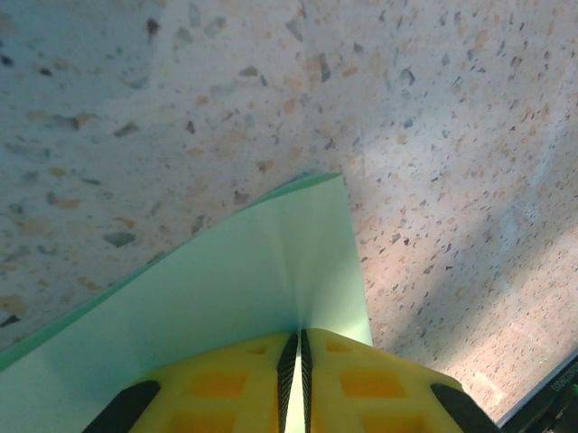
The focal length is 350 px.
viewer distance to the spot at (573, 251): 190 millimetres
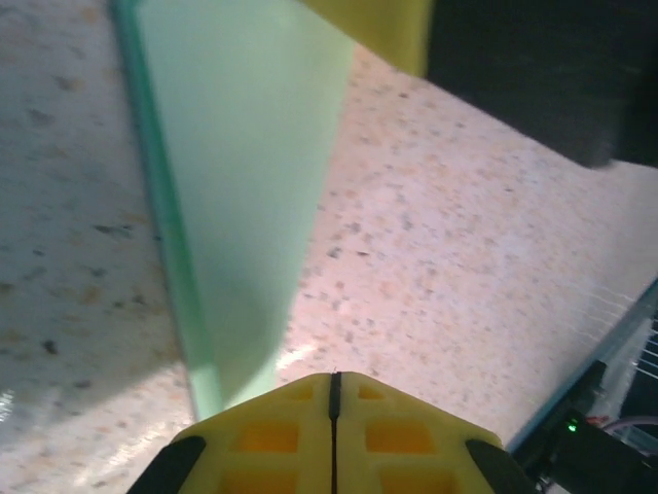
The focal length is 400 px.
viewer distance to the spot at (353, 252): 124 millimetres
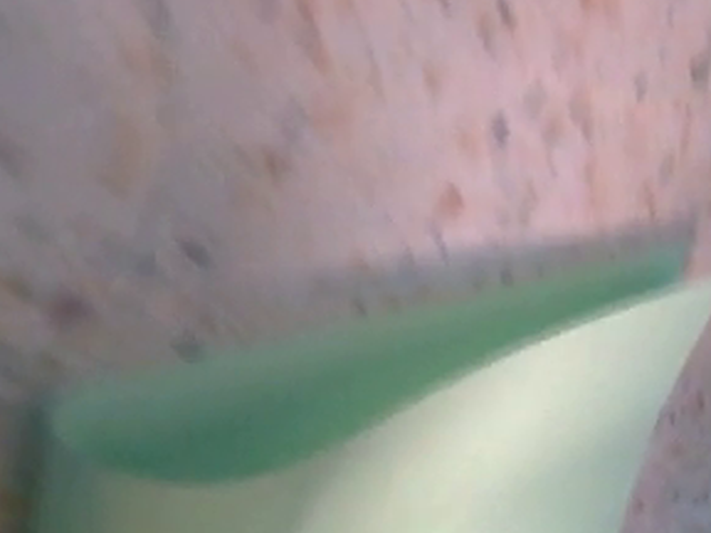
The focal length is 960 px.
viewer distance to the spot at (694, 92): 120 millimetres
